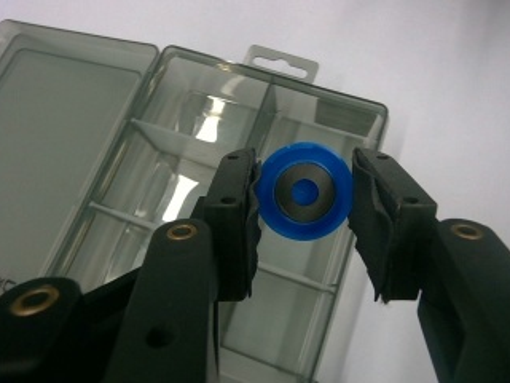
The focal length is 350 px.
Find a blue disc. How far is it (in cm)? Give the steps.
Location: (303, 189)
Edges: (304, 142), (304, 240)
Span in the image = 240 - 142 = 98 px
Actual span ≈ 2.7 cm
Depth = focal length * actual span / span in the image = 350 * 2.7 / 98 = 9.6 cm
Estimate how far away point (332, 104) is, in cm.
19.4
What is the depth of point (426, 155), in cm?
21.7
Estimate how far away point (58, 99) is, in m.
0.232
